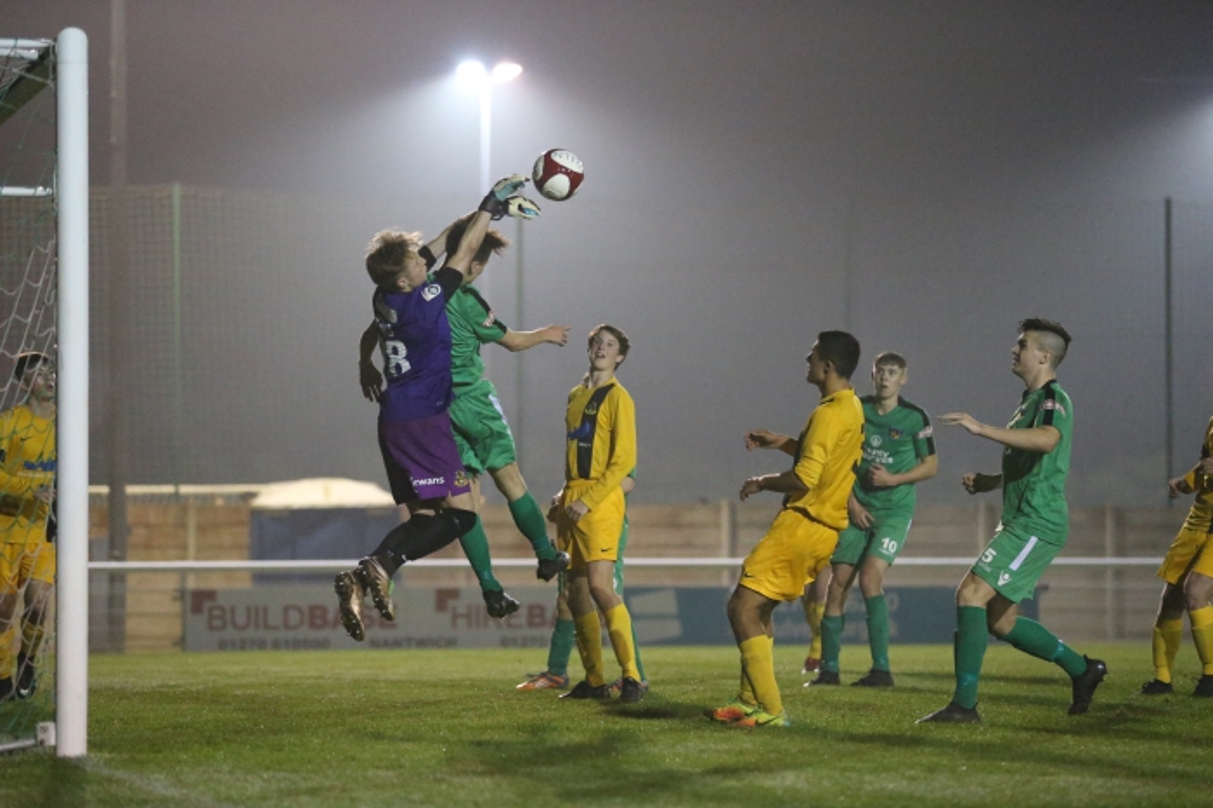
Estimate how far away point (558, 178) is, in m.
14.469
